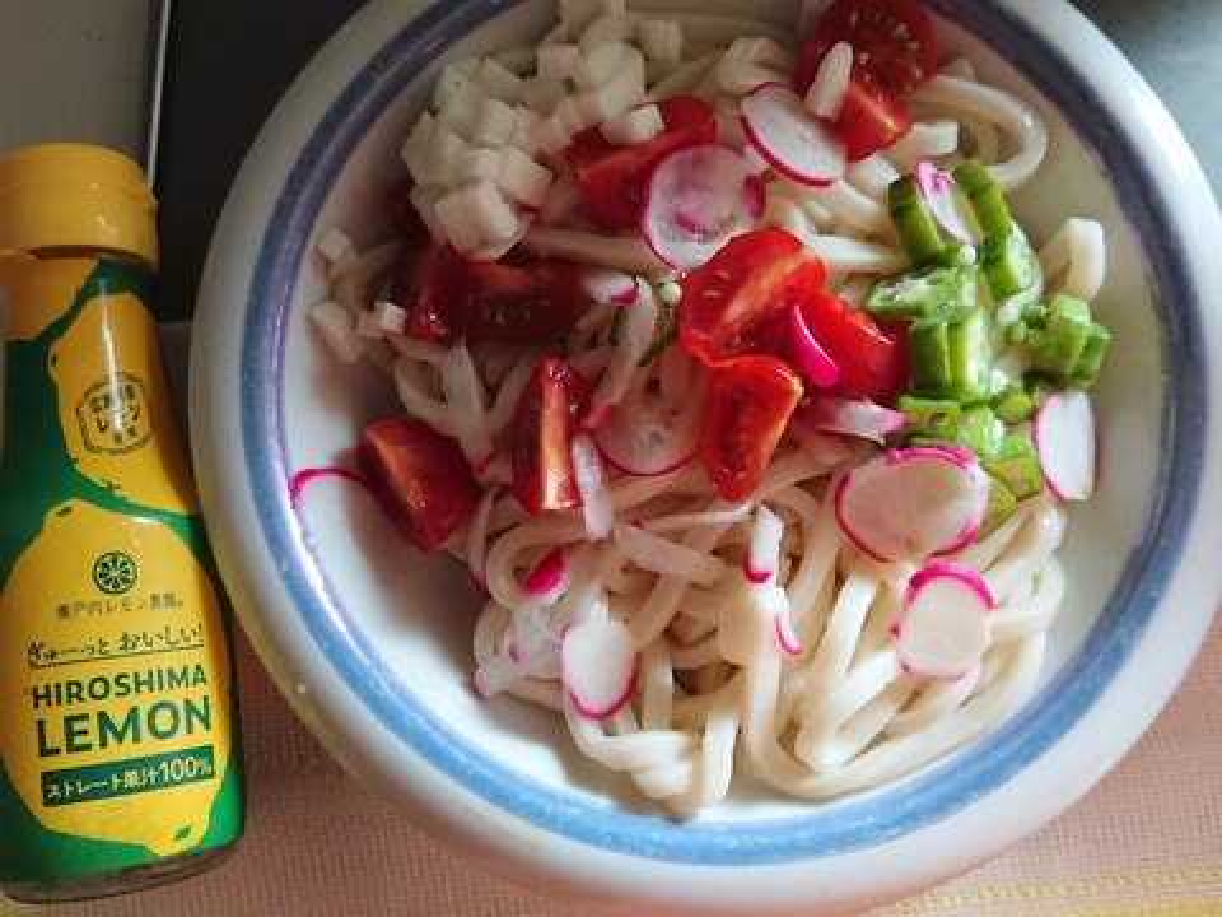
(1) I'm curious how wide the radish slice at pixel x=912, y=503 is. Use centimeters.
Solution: 2.0 cm
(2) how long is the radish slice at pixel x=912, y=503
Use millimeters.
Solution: 28 mm
